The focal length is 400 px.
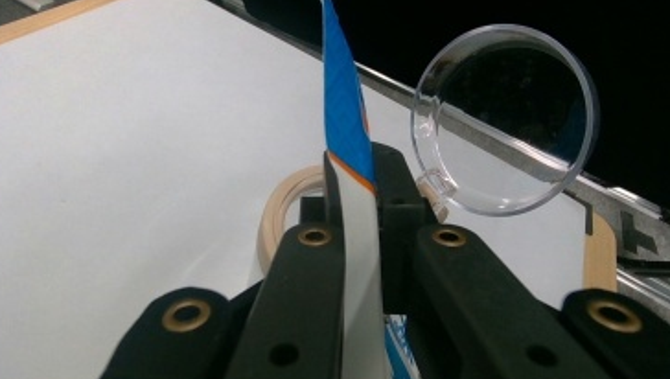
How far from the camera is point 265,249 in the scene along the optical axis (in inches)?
6.58

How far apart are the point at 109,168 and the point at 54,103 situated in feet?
0.255

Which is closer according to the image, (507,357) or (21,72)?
(507,357)

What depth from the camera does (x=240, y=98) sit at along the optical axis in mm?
355

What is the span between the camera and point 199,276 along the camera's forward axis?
9.74 inches

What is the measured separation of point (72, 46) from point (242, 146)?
0.581 feet

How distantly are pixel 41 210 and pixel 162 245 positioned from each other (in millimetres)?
77

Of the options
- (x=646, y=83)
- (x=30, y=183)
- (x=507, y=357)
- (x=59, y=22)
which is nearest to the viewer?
(x=507, y=357)

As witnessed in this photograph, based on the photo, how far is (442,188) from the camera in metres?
0.193

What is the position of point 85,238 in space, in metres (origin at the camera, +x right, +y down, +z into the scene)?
(-0.153, 0.030, 0.243)

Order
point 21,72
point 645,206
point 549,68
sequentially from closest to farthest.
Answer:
1. point 549,68
2. point 21,72
3. point 645,206

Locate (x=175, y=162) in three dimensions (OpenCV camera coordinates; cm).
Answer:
(-11.8, -2.0, 29.4)

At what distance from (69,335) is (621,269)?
146.9cm

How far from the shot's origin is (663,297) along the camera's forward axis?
48.28 inches

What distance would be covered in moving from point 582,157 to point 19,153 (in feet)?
1.072

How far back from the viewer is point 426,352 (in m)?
0.075

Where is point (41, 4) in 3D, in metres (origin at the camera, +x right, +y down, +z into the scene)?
(-0.982, -0.619, 1.316)

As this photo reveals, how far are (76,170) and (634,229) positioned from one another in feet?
5.437

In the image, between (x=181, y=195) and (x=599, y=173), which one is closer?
(x=181, y=195)

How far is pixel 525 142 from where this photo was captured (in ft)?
0.575

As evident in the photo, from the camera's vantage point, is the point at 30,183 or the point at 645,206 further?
the point at 645,206

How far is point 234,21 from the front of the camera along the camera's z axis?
0.427m

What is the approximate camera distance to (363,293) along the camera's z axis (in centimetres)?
7.9
